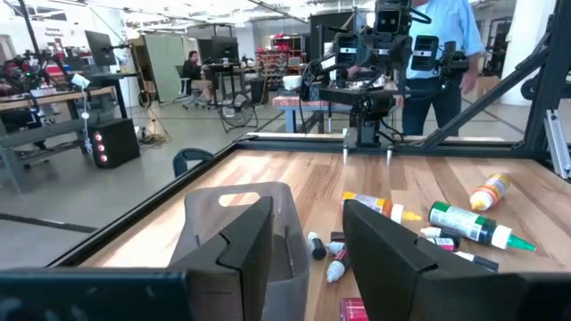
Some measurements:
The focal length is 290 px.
To avoid the yellow cap at (x=409, y=217), the gripper should sidestep left.
Horizontal side of the grey translucent bin at (x=209, y=215) where the fingertips appear: right
The vertical direction in the image that takes the gripper toward the yellow cap at (x=409, y=217) is down.
